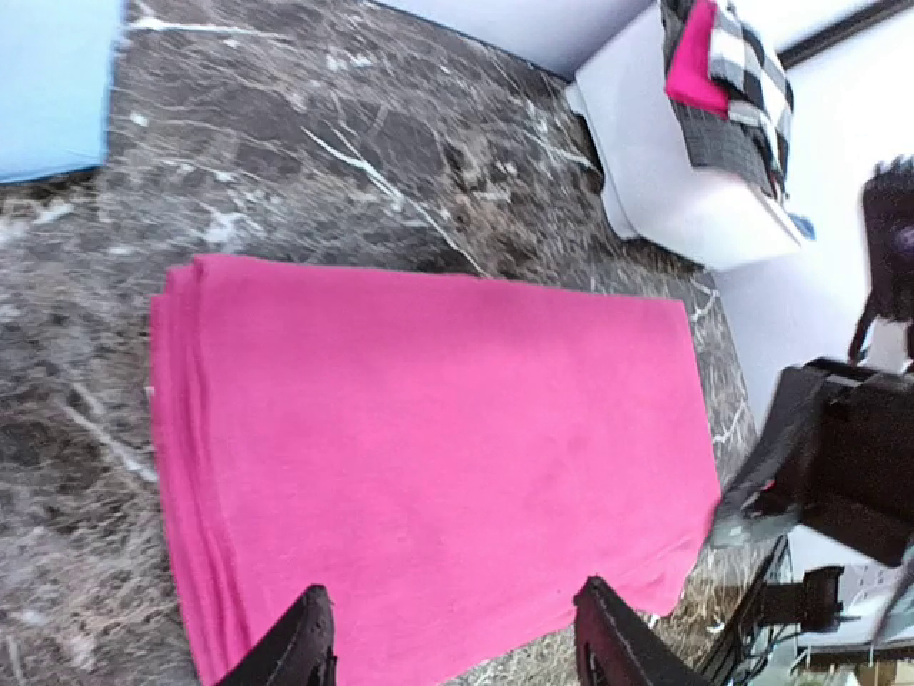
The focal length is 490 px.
1. State which way the magenta-pink garment near column 690, row 86 must move sideways for it to be horizontally centred in the photo.
A: right B: left
B
2. Tell me whether the magenta-pink garment near column 690, row 86 is left or right of the magenta-pink cloth near column 439, row 449 in the image.
A: left B: right
B
3. Should the gripper move down or up in the image if it needs to close in on the magenta-pink garment near column 690, row 86?
A: up B: down
A
